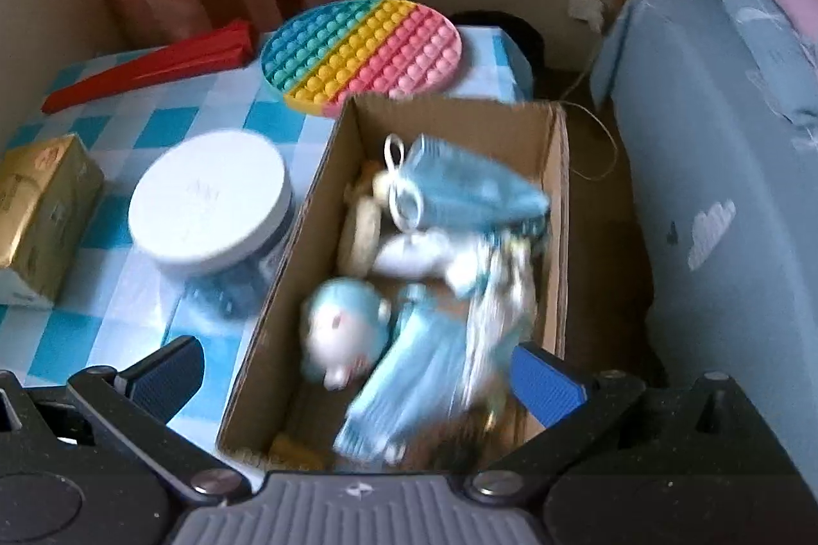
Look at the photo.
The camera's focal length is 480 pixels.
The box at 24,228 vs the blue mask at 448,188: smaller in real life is the blue mask.
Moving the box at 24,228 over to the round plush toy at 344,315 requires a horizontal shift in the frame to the right.
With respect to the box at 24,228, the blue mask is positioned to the right in the frame.
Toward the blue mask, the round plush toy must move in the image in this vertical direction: up.
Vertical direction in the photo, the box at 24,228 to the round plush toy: down.
